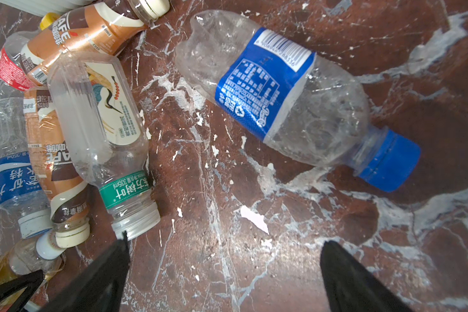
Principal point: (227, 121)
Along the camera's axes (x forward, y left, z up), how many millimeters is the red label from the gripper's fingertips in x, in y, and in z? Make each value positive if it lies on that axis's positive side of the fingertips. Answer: (162, 249, 110)
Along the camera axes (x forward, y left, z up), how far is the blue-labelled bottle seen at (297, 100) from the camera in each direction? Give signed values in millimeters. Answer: (133, -46, 15)
